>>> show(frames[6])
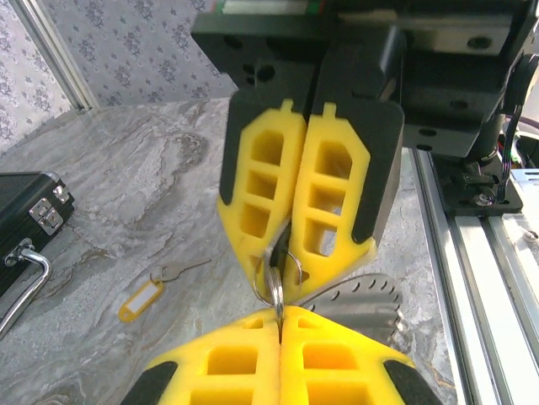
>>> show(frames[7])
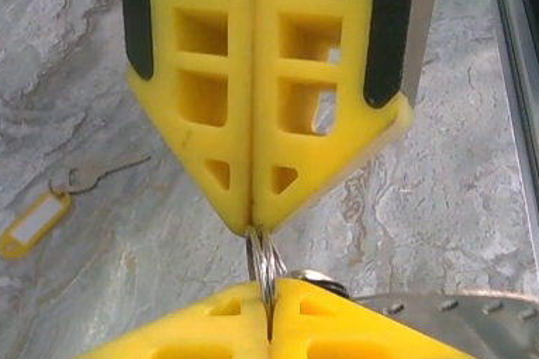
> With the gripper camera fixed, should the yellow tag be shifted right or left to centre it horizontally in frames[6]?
right
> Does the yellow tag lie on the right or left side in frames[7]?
left
